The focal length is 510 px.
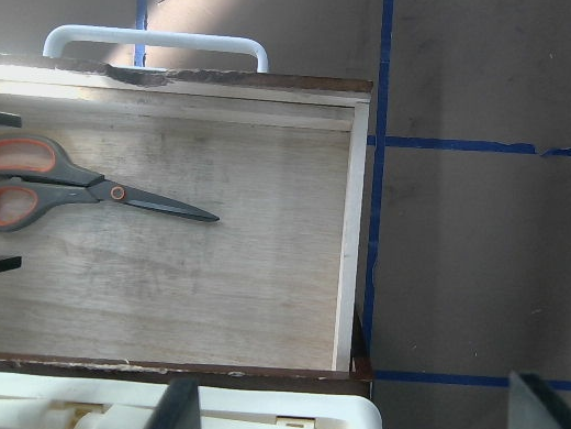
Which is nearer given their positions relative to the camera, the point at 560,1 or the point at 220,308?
the point at 220,308

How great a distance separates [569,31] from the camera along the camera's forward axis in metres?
0.471

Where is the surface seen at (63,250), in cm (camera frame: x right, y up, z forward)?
(-17.1, -2.7, 40.3)

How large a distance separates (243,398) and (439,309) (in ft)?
0.906

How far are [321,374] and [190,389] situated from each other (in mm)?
188

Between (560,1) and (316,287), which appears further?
(560,1)

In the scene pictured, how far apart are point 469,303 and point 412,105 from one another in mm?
205

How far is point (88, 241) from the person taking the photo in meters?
0.402

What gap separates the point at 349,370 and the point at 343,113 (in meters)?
0.177

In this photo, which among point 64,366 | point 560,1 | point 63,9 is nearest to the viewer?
point 64,366

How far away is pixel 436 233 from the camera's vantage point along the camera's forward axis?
50.0 centimetres

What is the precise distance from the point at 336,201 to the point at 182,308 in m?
0.143

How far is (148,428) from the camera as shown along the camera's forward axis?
0.122 m

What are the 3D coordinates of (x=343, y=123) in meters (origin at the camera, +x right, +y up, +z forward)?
(0.043, 0.067, 0.373)

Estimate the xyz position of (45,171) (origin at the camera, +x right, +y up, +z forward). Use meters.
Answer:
(-0.182, 0.033, 0.398)

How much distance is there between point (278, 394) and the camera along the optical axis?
0.303 m

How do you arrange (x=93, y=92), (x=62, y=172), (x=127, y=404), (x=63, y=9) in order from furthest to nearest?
(x=63, y=9) > (x=62, y=172) > (x=93, y=92) > (x=127, y=404)

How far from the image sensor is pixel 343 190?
15.41 inches

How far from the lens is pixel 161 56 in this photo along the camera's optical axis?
503 mm

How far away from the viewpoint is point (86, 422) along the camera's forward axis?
10.81 inches

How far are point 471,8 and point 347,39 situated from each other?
12.2 centimetres

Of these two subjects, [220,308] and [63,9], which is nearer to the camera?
[220,308]

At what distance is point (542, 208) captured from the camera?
0.490 metres
